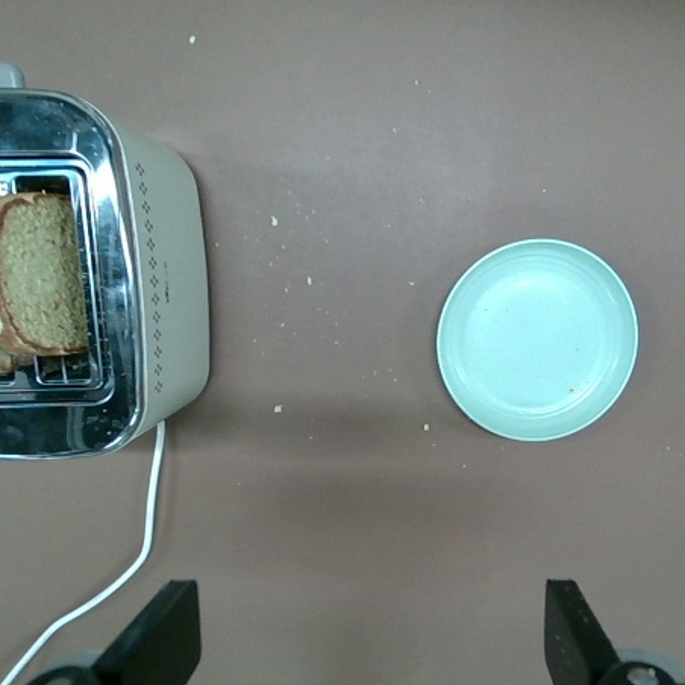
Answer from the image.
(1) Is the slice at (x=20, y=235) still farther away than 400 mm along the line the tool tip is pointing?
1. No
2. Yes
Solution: 1
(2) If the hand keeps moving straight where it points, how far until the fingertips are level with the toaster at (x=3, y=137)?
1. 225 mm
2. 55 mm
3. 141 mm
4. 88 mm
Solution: 1
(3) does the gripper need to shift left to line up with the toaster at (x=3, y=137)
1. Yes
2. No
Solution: 1
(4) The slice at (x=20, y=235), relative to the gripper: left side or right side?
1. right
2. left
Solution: 2
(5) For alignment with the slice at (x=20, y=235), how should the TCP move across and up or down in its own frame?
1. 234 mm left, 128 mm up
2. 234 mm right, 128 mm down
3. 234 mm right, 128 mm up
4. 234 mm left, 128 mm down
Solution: 1
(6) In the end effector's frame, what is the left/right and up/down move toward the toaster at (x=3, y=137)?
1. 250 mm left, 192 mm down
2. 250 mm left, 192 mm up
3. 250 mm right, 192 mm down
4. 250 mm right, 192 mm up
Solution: 2
